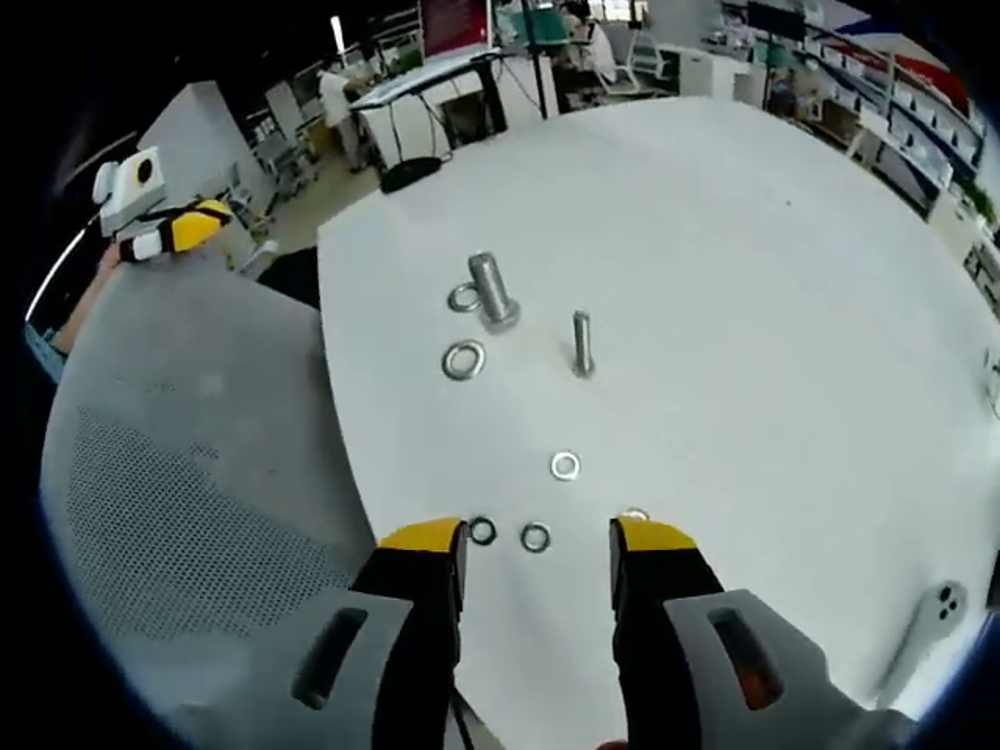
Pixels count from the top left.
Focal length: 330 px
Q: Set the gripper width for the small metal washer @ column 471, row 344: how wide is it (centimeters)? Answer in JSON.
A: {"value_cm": 3.5}
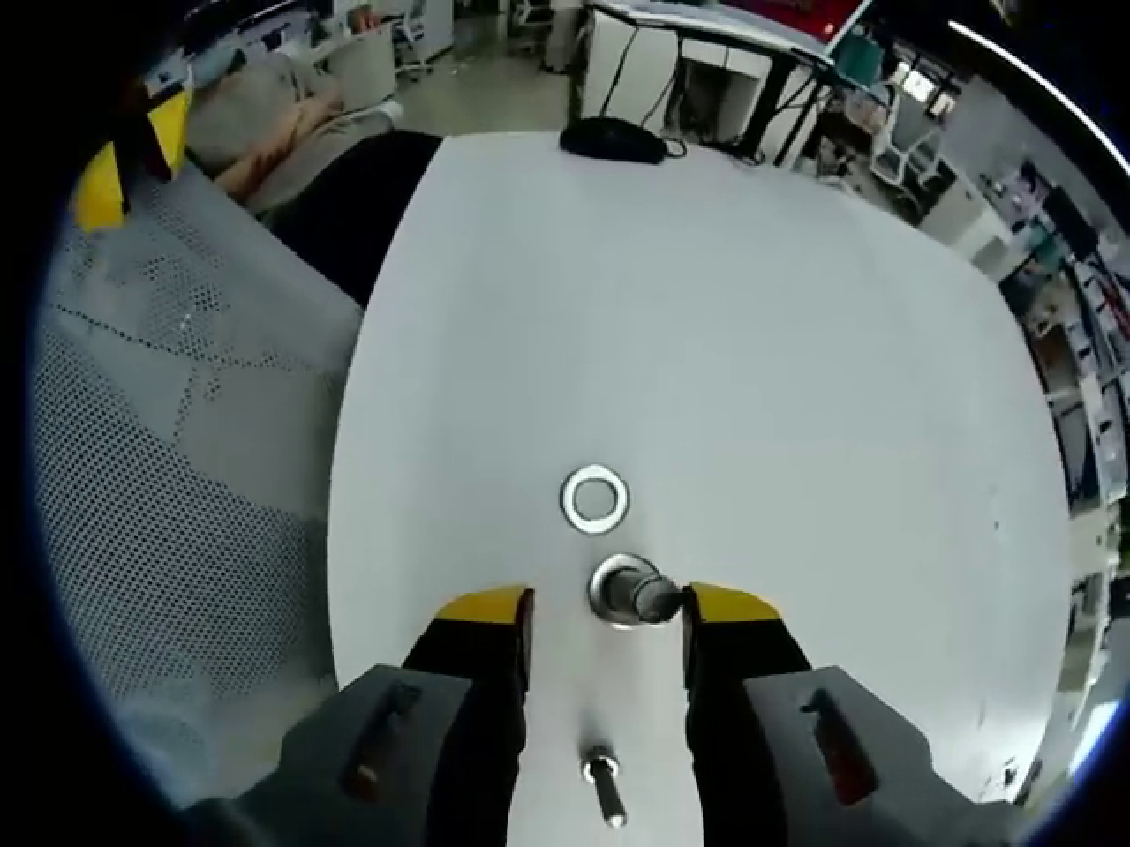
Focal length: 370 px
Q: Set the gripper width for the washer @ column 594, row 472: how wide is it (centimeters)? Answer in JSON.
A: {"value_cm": 3.4}
